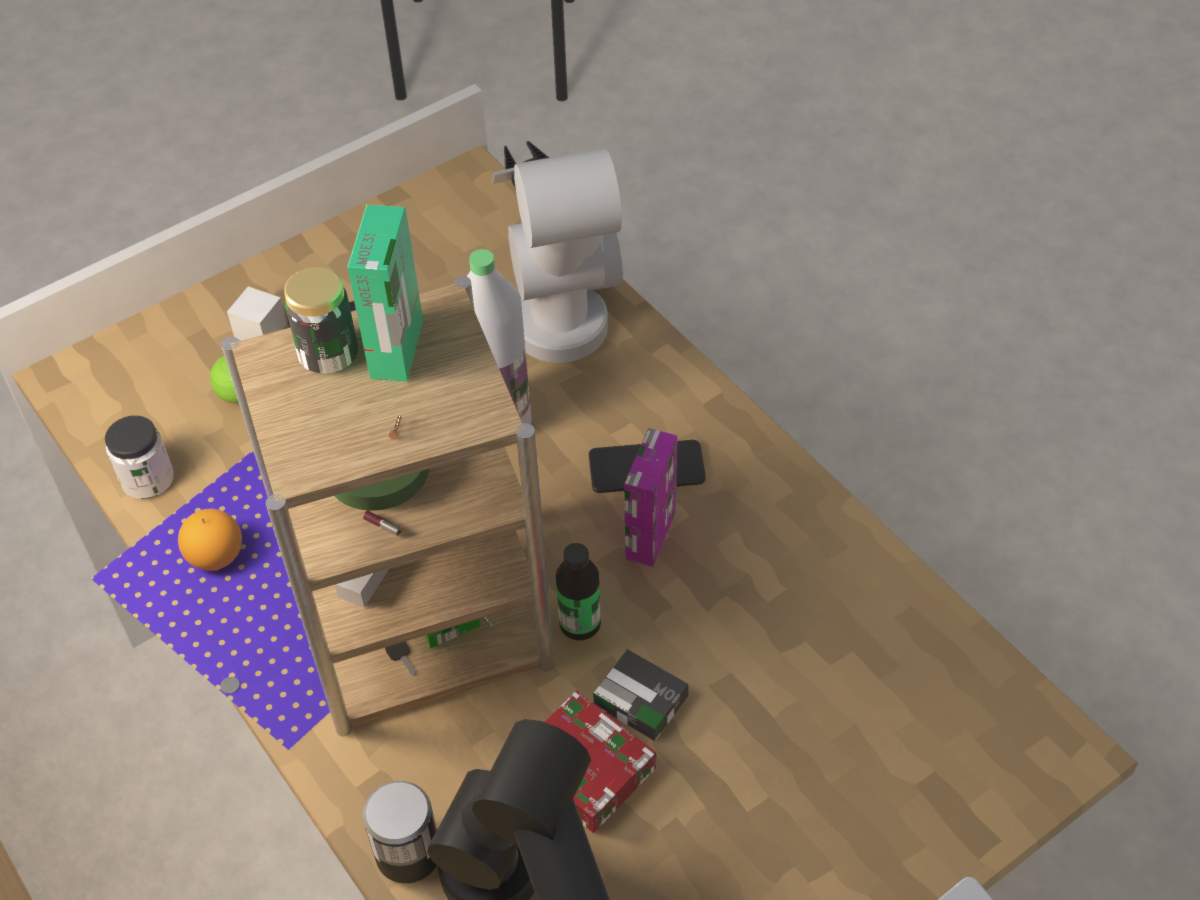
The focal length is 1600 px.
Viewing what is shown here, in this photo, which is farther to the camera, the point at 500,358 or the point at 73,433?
the point at 73,433

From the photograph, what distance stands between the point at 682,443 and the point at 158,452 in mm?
689

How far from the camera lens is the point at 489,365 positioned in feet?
5.431

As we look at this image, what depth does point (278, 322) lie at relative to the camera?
7.532 feet

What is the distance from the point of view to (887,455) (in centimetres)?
306.9

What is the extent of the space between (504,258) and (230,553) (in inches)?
25.53

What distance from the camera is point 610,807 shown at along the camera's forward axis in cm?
181.0

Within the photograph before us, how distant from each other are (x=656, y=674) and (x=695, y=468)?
0.333 meters

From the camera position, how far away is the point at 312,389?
1640 mm

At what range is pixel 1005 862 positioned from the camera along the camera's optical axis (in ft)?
5.845

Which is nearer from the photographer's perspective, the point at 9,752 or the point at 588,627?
the point at 588,627

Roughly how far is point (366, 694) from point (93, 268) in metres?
0.777

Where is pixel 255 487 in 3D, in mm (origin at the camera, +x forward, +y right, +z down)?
(2133, -459, 50)

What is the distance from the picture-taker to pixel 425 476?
1.742m

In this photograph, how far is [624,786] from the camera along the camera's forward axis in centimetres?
180.9

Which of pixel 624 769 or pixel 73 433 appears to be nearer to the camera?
pixel 624 769

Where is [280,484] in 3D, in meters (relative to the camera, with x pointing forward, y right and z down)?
(1.564, -0.312, 0.034)
